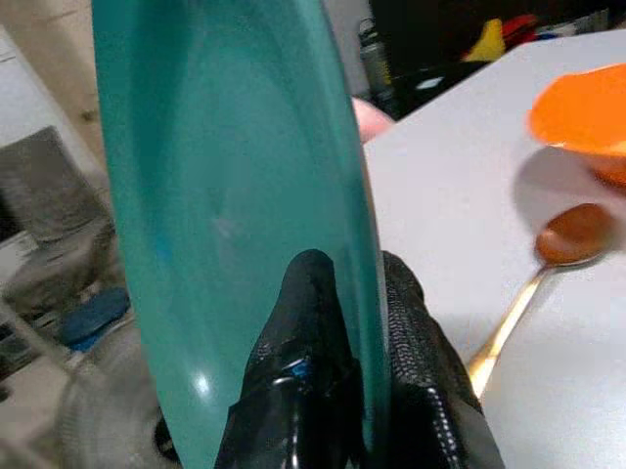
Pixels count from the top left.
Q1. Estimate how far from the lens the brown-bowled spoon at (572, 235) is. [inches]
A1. 10.9 in

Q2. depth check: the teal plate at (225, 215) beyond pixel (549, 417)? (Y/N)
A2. N

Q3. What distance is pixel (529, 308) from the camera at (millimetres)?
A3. 253 mm

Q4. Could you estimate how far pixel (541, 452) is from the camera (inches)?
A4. 7.5 in

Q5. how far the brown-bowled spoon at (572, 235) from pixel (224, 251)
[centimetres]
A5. 24.6 cm

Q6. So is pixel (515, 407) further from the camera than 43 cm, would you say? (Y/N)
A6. N

